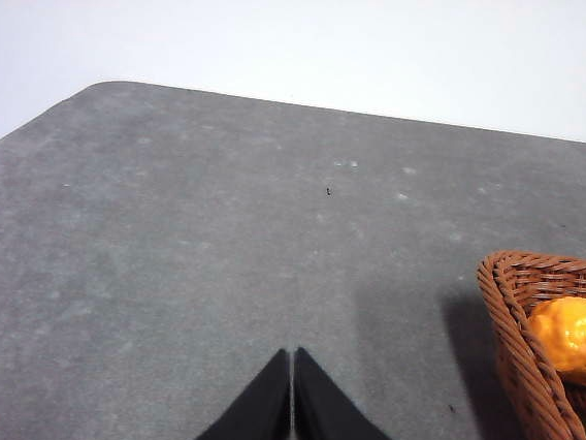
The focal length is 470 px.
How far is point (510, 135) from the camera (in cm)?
71.6
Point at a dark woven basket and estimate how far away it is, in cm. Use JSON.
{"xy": [533, 360], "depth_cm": 21.3}
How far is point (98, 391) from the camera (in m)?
0.25
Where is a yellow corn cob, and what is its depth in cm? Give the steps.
Pixel: (573, 336)
Edge pixels: (571, 296), (571, 381)
Apparent span = 381 - 296 = 85 px
Physical span ≈ 4.6 cm
Distance = focal length · physical span / apparent span = 470 · 4.6 / 85 = 25.4 cm
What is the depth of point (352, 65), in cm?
68.4
